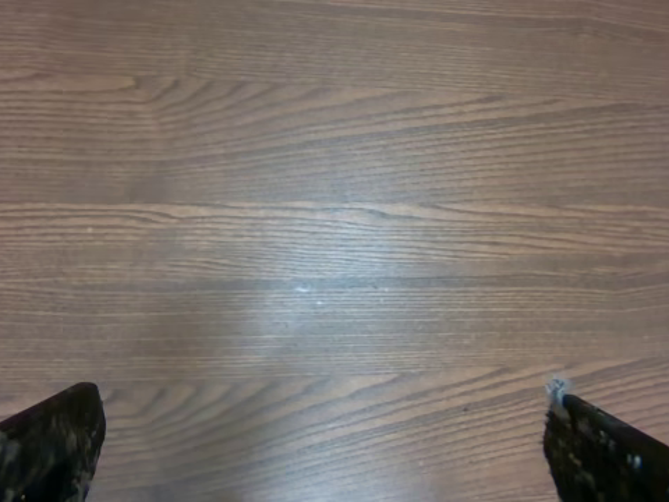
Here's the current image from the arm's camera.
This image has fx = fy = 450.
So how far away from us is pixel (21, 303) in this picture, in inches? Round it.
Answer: Approximately 15 inches.
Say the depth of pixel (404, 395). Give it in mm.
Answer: Estimated at 425 millimetres.
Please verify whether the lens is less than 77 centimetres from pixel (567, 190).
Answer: Yes.
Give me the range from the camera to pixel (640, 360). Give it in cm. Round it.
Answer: Maybe 47 centimetres.
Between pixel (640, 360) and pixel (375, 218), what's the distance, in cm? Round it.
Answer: It's about 32 centimetres.
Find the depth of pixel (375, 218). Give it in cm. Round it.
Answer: 44 centimetres.
